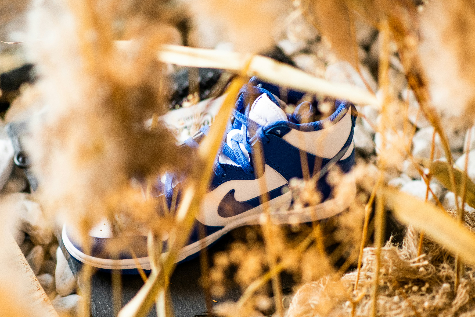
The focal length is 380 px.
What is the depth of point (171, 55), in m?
0.157
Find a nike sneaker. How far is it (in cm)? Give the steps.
Position in the image: (240, 177)
Edges: (86, 263), (354, 113)
Apparent size = sqrt((354 - 86)^2 + (263 - 113)^2) = 307 px
True size ≈ 26.9 cm
Distance = focal length * true size / apparent size = 380 * 26.9 / 307 = 33.3 cm
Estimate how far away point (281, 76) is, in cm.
14.5
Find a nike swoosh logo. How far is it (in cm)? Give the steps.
Position in the image: (239, 196)
Edges: (196, 218), (282, 176)
Apparent size = sqrt((282 - 196)^2 + (218 - 176)^2) = 96 px
True size ≈ 8.7 cm
Distance = focal length * true size / apparent size = 380 * 8.7 / 96 = 34.4 cm
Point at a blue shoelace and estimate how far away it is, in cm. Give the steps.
Position in the image: (236, 138)
Edges: (165, 195), (306, 101)
Apparent size = sqrt((306 - 165)^2 + (195 - 101)^2) = 169 px
True size ≈ 14.9 cm
Distance = focal length * true size / apparent size = 380 * 14.9 / 169 = 33.5 cm
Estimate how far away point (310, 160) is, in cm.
32.8
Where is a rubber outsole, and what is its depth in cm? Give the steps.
Position in the image: (211, 238)
Edges: (78, 260), (356, 193)
Apparent size = sqrt((356 - 78)^2 + (260 - 193)^2) = 286 px
True size ≈ 26.9 cm
Distance = focal length * true size / apparent size = 380 * 26.9 / 286 = 35.7 cm
